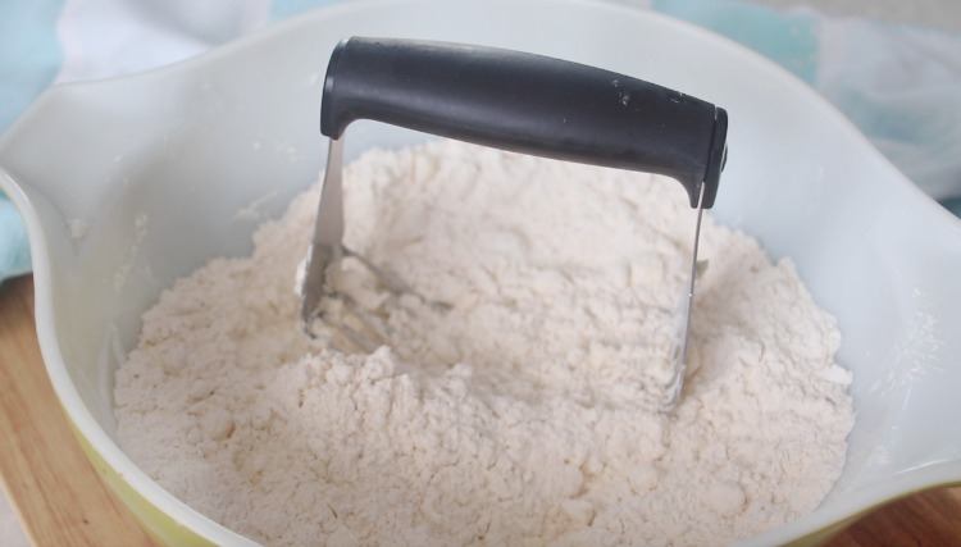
the pastry cutter @ x=515, y=126 span across: 0.110 metres
the pastry cutter @ x=515, y=126 camera depth: 0.416 metres
